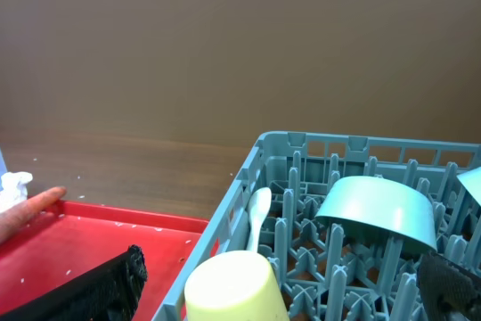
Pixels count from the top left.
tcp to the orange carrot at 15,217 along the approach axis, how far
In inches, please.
~9.0 in

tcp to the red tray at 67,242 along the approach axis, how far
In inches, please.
~8.5 in

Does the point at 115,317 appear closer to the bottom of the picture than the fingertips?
yes

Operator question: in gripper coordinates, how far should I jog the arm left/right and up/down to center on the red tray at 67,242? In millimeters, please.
left by 275 mm; down by 176 mm

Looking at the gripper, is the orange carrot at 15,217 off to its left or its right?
left

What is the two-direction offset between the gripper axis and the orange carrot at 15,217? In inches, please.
left by 13.5 in; down by 5.8 in

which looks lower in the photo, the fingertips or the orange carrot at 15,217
the fingertips

